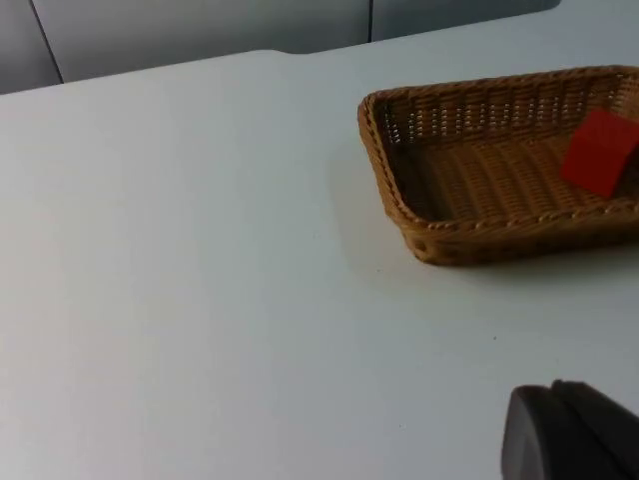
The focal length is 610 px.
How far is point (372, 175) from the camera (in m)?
0.598
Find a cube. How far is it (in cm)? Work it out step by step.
Location: (599, 152)
Edge pixels: (586, 189), (615, 115)
Size in pixels = √((615 - 586)² + (189 - 115)²) = 79 px
Real size ≈ 7.1 cm
Depth = focal length · real size / size in pixels = 610 · 7.1 / 79 = 54.8 cm
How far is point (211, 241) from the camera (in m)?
0.547
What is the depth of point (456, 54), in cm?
74.2
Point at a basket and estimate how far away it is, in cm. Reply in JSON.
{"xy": [479, 170], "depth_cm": 59.0}
